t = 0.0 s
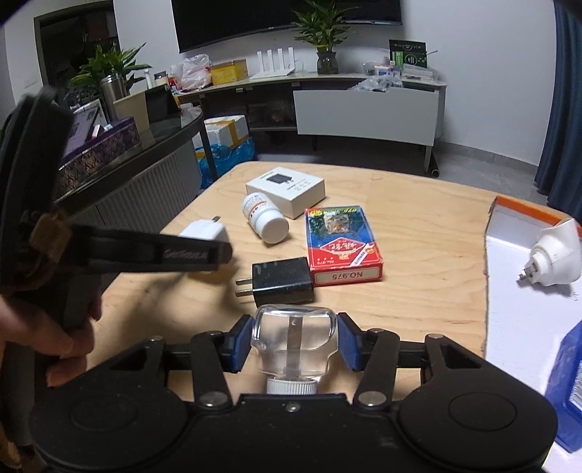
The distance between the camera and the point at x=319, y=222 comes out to 24.8 cm.
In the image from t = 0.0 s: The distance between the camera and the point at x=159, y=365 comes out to 7.0 cm.
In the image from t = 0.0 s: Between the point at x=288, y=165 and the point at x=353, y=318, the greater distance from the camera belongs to the point at x=288, y=165.
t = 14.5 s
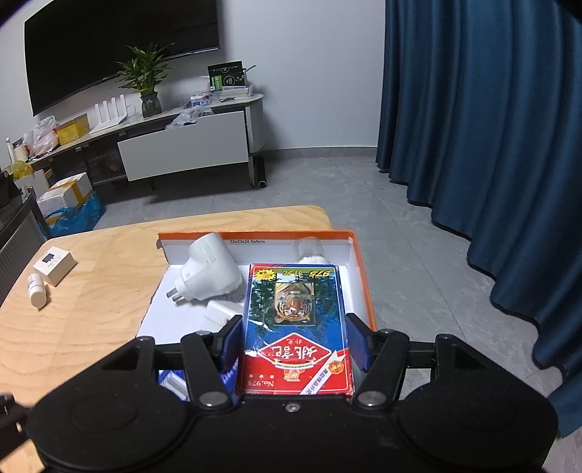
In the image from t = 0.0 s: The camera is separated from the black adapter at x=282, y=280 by 19.7 cm.
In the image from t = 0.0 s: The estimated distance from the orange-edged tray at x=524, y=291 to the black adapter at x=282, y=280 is 21.7 cm.
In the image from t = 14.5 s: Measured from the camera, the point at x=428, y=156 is 100.9 cm away.
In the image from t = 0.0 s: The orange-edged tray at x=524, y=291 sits 17.6 cm from the camera.
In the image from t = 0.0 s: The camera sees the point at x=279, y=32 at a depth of 113.6 cm.
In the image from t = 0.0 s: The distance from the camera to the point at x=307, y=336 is 12.2 cm.
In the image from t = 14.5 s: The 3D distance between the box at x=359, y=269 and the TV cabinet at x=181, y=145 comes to 105.9 cm.
